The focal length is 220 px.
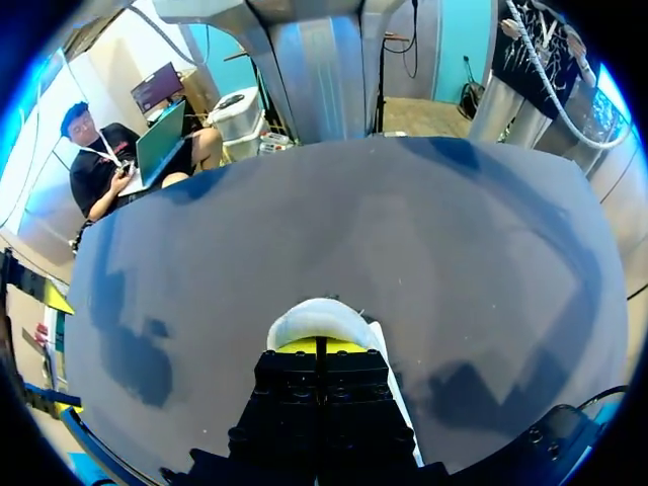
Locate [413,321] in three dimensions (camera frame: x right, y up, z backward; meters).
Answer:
(0.088, -0.071, -0.185)

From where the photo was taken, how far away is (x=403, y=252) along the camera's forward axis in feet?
0.714

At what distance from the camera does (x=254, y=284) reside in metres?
0.225

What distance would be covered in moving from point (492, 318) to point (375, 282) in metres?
0.143

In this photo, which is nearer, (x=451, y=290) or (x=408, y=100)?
(x=451, y=290)

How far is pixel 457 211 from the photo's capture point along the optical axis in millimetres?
230

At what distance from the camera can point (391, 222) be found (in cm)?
23.5

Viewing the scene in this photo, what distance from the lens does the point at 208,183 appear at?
0.315m

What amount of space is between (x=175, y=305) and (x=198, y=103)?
2585mm

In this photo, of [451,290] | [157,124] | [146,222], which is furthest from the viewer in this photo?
[157,124]

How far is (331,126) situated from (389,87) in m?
1.738

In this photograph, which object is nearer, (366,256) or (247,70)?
(366,256)

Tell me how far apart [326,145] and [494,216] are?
0.271 metres

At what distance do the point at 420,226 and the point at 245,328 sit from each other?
0.224 meters

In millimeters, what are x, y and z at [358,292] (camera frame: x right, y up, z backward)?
(36, -44, -206)

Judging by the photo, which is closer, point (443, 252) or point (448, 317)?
point (448, 317)

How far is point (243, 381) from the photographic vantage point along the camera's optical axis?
0.585 ft

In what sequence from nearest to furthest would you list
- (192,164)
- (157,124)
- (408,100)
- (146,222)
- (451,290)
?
(451,290)
(146,222)
(157,124)
(192,164)
(408,100)

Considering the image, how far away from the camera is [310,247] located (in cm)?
23.5

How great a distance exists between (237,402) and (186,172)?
108.5 centimetres

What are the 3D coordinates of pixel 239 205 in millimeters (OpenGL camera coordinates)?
(-116, 59, -280)

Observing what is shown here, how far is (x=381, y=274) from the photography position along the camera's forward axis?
0.211 m

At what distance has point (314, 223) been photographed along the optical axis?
249 mm
